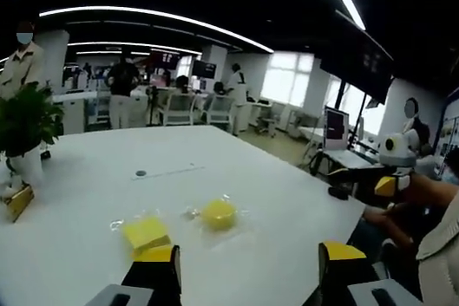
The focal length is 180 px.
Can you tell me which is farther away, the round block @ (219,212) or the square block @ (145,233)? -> The round block.
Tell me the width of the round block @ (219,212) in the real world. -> 8 cm.
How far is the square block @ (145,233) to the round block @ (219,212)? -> 18 cm.
